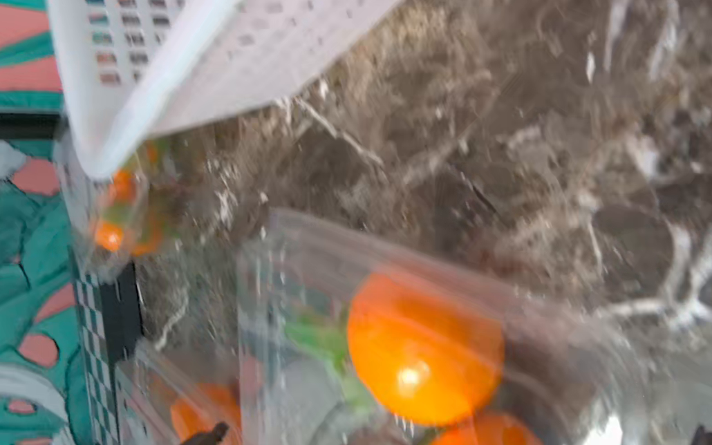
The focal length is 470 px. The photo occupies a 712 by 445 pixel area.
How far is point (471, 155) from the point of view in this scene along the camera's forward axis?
7.83 inches

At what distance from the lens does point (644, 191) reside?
0.464 feet

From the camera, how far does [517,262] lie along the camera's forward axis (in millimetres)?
187

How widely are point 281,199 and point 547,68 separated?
20.9cm

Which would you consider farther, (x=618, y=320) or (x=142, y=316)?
(x=142, y=316)

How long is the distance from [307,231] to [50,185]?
0.601 metres

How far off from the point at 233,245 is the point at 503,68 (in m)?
0.275

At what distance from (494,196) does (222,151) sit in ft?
0.846

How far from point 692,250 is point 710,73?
0.172 ft

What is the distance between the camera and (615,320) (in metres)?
0.156

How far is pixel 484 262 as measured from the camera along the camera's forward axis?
0.201 meters

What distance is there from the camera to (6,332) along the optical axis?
694 millimetres

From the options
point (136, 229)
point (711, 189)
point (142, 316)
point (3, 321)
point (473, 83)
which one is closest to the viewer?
point (711, 189)

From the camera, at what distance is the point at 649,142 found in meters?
0.138

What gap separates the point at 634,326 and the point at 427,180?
10.9cm

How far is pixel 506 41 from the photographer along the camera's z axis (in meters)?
0.177

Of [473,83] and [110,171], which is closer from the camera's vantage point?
[473,83]

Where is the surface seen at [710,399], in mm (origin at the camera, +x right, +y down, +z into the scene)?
(114, 54, 134)

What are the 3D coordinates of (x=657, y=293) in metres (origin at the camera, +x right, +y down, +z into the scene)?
(0.103, 0.023, 0.143)

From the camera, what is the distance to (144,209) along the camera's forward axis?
1.218ft

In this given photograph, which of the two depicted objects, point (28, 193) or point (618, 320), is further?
point (28, 193)

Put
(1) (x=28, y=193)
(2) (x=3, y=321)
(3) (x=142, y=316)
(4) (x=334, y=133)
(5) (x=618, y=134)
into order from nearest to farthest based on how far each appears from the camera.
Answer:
(5) (x=618, y=134)
(4) (x=334, y=133)
(3) (x=142, y=316)
(2) (x=3, y=321)
(1) (x=28, y=193)

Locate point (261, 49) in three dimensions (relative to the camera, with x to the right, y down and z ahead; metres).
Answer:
(-0.036, -0.065, 0.194)
